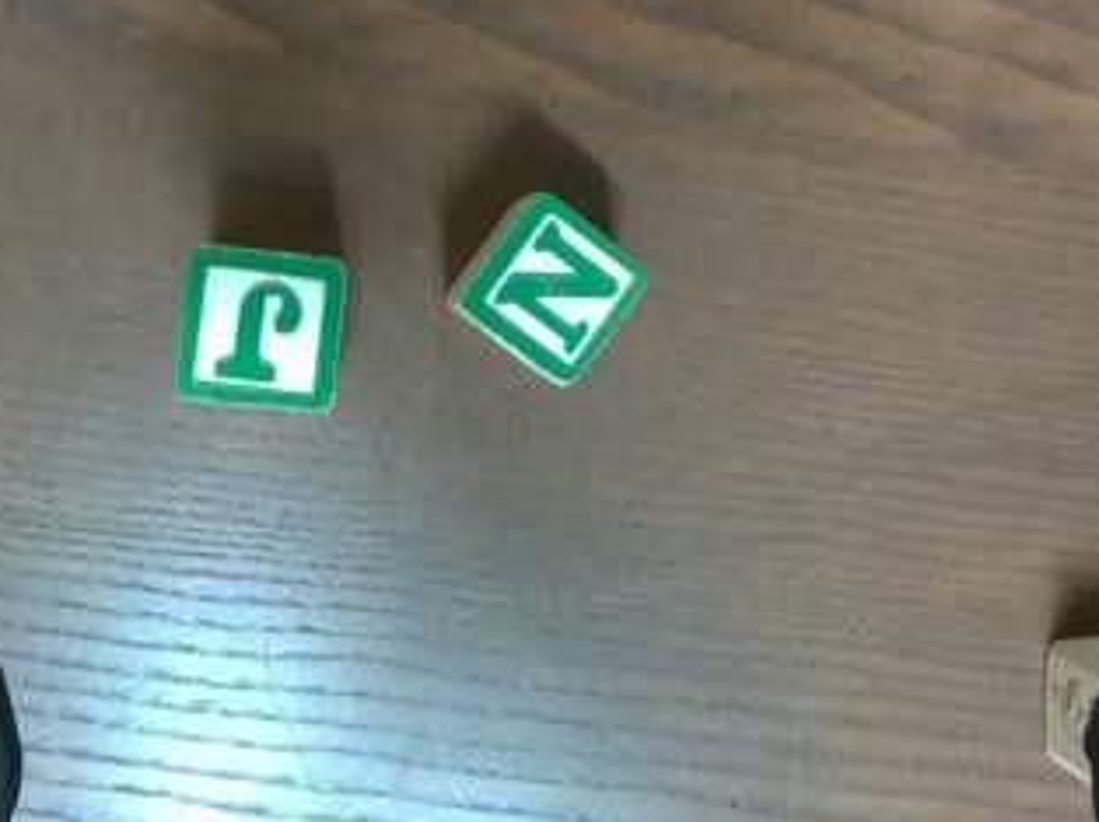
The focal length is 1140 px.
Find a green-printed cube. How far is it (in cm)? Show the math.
Location: (547, 288)
Edges: (490, 242), (610, 333)
Size in pixels = √((610 − 490)² + (333 − 242)²) = 151 px
Physical size ≈ 3.0 cm
Depth = focal length × physical size / size in pixels = 1140 × 3.0 / 151 = 22.6 cm
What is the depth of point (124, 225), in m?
0.24
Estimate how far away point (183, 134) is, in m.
0.25
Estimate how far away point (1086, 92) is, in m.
0.28
